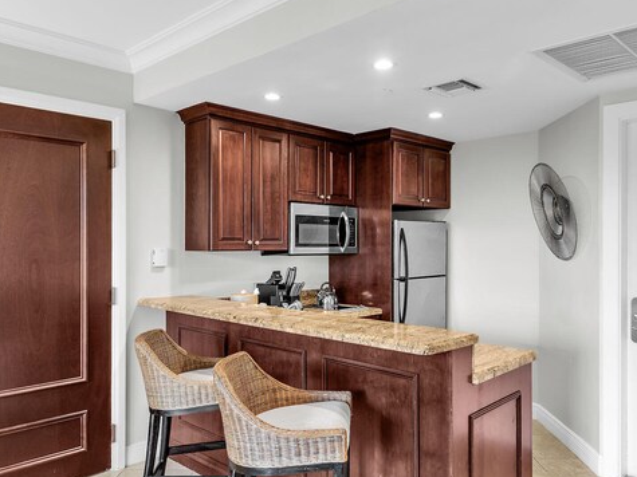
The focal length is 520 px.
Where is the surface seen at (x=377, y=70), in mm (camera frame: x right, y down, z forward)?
(313, -883, 2705)

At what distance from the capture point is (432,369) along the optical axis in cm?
198

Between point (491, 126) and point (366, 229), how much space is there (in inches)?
51.1

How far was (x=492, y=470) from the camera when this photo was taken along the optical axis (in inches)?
83.6

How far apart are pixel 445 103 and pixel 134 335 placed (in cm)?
250

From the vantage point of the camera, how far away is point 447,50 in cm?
239

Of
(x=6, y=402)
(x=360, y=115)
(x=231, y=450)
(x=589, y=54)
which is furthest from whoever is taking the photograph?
(x=360, y=115)

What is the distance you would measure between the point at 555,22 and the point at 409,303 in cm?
262

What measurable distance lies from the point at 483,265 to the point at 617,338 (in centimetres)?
155

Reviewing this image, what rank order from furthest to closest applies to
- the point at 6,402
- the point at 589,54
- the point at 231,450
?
the point at 6,402
the point at 589,54
the point at 231,450

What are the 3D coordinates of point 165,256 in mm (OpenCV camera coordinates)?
(-1021, 123, 3572)

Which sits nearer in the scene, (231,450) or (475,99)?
(231,450)

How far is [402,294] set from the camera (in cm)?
419

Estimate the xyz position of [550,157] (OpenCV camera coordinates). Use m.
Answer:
(1.76, -0.61, 3.79)

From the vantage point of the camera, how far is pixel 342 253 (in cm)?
434

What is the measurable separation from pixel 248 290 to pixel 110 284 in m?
1.04

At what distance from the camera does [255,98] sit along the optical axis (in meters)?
3.32

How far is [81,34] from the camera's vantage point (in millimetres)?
3069

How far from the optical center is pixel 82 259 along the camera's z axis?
323 centimetres

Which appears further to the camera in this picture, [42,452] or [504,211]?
[504,211]

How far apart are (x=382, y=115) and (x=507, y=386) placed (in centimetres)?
216

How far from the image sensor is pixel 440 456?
6.41 ft
